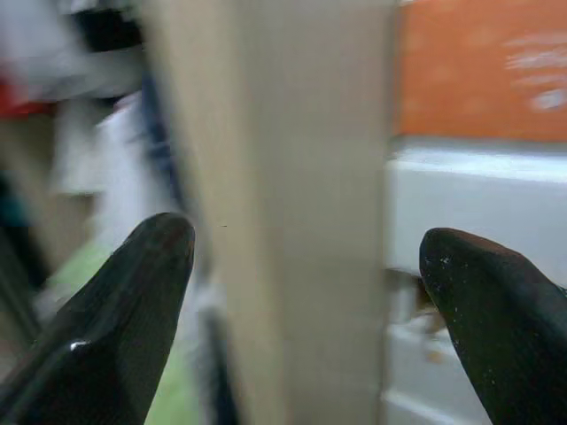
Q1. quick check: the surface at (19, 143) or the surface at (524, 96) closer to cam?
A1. The surface at (524, 96)

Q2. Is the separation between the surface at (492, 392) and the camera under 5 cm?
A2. No

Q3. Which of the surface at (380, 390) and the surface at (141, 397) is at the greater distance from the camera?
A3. The surface at (380, 390)

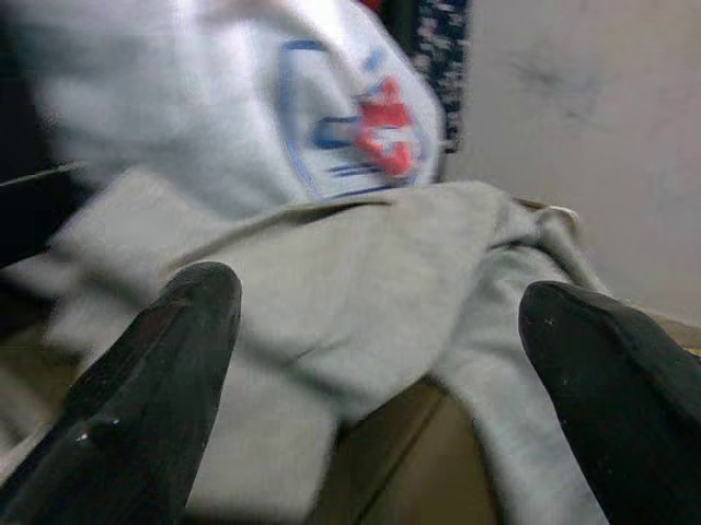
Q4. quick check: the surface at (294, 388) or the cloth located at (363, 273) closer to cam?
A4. The surface at (294, 388)

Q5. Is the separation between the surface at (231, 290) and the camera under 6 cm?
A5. No

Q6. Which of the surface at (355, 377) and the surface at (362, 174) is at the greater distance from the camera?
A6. The surface at (362, 174)

